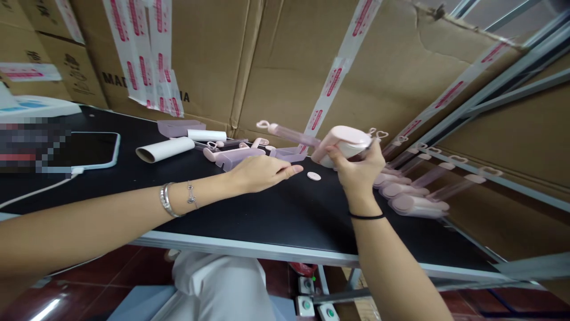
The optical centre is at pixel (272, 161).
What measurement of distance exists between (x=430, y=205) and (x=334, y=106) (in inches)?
16.03

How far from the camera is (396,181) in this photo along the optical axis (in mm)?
431

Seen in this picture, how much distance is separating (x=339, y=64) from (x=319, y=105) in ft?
0.411

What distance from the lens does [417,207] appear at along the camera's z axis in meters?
0.324

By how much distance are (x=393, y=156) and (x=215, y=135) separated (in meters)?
0.607

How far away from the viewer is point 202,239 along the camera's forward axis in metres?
0.175

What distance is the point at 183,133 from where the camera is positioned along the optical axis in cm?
37.6

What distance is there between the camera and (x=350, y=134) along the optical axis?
0.196 m

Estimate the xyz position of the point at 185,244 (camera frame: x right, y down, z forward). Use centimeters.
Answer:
(-10.7, 13.7, 17.4)

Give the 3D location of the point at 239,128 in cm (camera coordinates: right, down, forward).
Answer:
(-11.3, -13.8, 47.8)

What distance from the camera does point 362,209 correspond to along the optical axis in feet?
0.694

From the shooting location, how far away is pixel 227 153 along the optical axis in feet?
0.993

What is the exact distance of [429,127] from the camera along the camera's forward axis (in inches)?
18.14

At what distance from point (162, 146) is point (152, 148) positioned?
0.018m

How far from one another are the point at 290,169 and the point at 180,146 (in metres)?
0.258

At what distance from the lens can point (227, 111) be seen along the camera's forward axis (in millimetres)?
437

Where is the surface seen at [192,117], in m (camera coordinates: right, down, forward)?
(-0.257, -0.177, 0.451)
